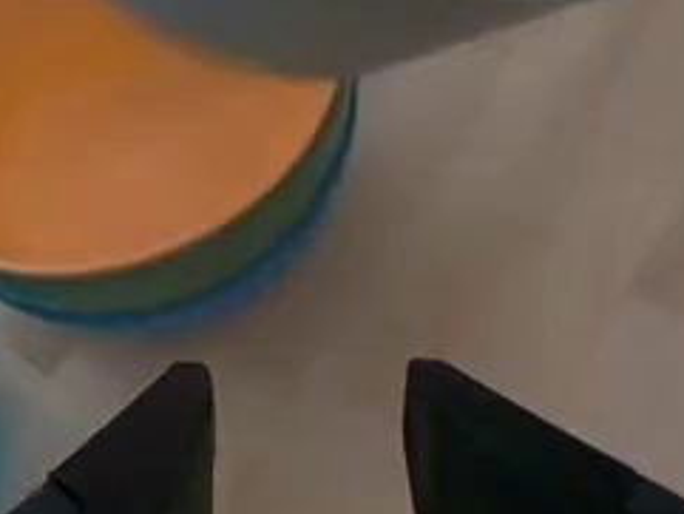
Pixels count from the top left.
Input: Is it the case that the spot at (92, 194) is closer to the camera than the spot at (594, 89)? (yes/no)
Output: Yes
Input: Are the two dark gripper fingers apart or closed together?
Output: They are apart, with a gap between them.
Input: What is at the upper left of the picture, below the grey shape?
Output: It looks like a stack of round bowls, with an orange inside on top.
Input: Could you estimate how far the orange bowl at (83, 166) is from the camera?
Output: 13.5 inches
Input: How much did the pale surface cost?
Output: The photo can't show that.
